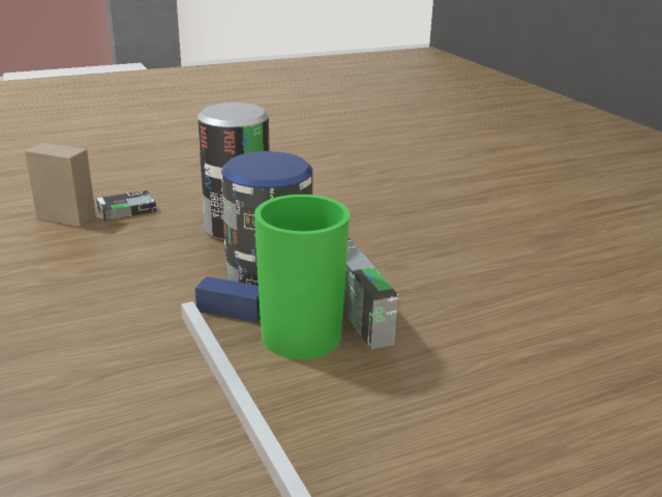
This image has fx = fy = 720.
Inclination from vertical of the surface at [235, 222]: 0°
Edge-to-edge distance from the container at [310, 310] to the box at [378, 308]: 1 cm
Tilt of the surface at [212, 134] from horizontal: 90°
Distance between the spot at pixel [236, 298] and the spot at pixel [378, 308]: 12 cm
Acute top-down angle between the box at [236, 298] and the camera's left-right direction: 17°
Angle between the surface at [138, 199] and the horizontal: 2°
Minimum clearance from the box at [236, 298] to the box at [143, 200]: 19 cm
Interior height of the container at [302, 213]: 10 cm
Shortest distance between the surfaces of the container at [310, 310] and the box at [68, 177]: 26 cm
